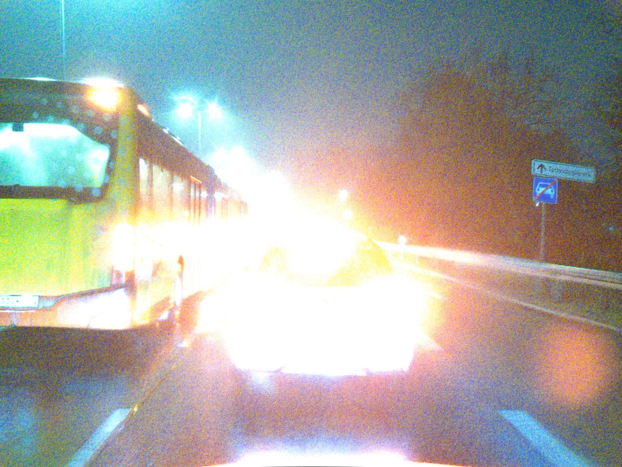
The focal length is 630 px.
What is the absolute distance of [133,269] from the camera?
6.94 m

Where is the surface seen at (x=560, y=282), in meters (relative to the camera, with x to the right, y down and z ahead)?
(5.48, 1.03, 13.79)

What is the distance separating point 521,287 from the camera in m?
16.5

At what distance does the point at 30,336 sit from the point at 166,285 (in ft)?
7.42

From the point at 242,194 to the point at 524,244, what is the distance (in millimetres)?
14023

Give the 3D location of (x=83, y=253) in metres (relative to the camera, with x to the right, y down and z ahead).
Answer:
(-2.49, 0.20, 6.86)

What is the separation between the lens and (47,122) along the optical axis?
22.4ft

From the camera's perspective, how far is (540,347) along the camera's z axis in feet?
27.9

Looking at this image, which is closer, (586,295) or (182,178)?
(182,178)

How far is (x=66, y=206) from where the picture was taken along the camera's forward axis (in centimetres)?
683

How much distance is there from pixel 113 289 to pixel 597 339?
6809mm

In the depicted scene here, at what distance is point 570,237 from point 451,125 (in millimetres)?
18032

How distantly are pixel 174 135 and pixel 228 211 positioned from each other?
7.82 metres

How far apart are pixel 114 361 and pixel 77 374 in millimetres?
539

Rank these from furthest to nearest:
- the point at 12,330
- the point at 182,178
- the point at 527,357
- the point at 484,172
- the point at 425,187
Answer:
1. the point at 425,187
2. the point at 484,172
3. the point at 182,178
4. the point at 527,357
5. the point at 12,330

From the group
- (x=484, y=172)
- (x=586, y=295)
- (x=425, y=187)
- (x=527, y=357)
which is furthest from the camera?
(x=425, y=187)

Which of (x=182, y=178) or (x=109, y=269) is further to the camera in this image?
(x=182, y=178)

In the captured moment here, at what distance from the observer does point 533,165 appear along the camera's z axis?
15.8m

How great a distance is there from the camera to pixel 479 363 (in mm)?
7427

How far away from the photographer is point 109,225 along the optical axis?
271 inches

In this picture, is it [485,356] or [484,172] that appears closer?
[485,356]

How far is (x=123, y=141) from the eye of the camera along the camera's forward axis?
6879 millimetres

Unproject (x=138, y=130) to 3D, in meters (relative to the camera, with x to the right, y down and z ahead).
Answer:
(-1.94, -1.10, 7.04)
